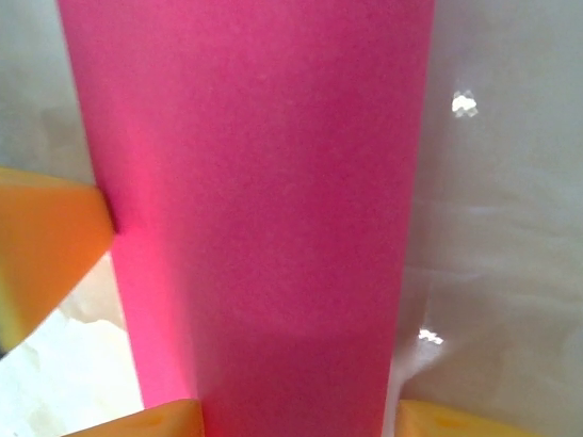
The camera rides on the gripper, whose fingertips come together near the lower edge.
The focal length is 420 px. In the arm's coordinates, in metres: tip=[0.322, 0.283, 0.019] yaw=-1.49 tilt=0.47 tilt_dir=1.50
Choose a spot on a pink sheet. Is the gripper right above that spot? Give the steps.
Pink sheet: at (253, 125)
Going straight down, the gripper lands at: (300, 418)
Offset right in the image ≈ -0.005 m
Offset up in the image ≈ 0.063 m
Image right, in the arm's axes = (cos(yaw), sin(yaw)) = (cos(-1.49), sin(-1.49)) = (0.081, -0.997)
Image up, in the arm's axes = (-sin(yaw), cos(yaw)) = (0.997, 0.081)
Move = offset right × image right + offset up × image up = -0.005 × (0.081, -0.997) + 0.063 × (0.997, 0.081) = (0.062, 0.010) m
Goal = tip + move = (0.322, 0.283) + (0.062, 0.010) = (0.384, 0.293) m
Distance to move = √(0.062² + 0.010²) = 0.063 m
Lined up (within 0.02 m)? 0.063 ≥ 0.02, so no
